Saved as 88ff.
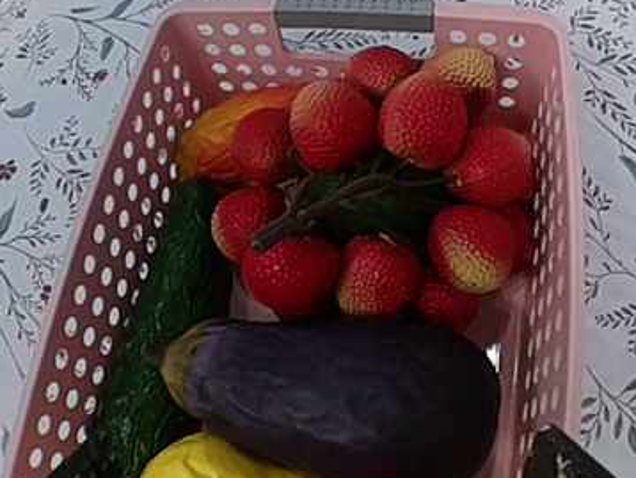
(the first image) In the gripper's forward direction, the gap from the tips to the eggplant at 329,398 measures 4 inches.
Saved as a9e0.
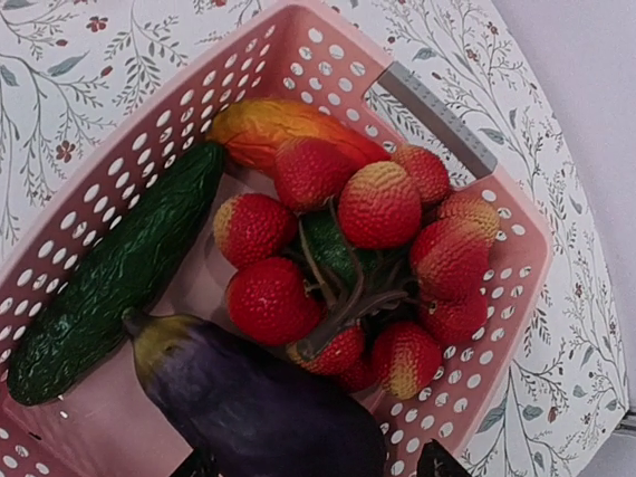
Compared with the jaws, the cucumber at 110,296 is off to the left.
